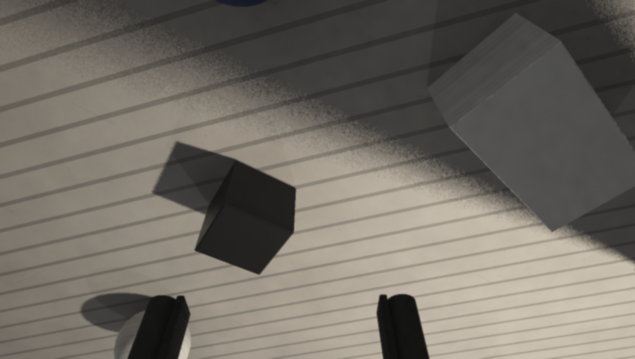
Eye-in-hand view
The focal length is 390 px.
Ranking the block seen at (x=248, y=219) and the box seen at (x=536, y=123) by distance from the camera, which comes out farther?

The block.

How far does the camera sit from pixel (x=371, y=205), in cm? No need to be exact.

About 31 cm.

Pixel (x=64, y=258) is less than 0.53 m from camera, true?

Yes.

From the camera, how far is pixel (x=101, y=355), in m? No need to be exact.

About 0.44 m.

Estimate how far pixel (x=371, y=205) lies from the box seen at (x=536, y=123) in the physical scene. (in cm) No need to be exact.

About 14 cm.

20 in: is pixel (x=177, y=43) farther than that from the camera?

No.

